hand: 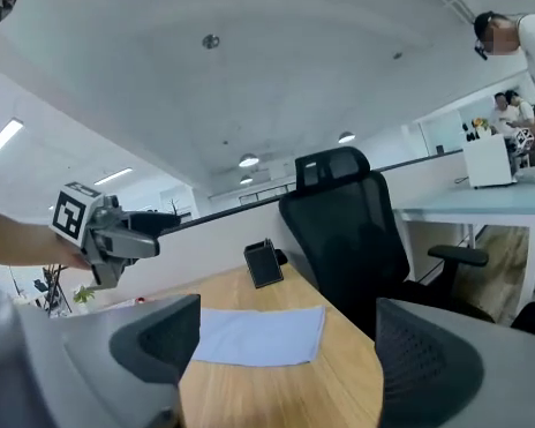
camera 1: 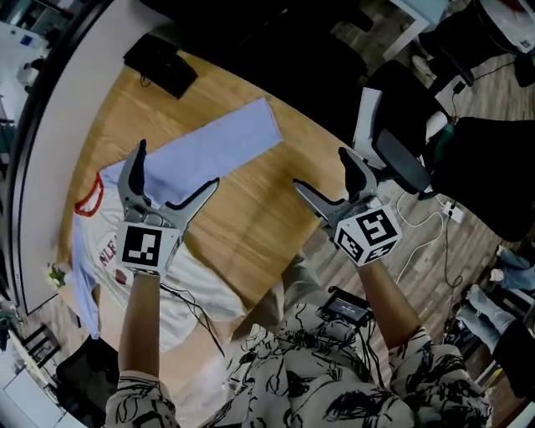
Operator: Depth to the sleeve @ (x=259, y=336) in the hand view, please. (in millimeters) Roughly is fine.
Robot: 279 millimeters
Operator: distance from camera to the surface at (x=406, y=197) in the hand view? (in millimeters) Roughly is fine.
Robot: 943 millimeters
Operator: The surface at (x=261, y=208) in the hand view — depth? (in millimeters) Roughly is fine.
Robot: 789 millimeters
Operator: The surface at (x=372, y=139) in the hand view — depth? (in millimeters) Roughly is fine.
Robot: 4923 millimeters
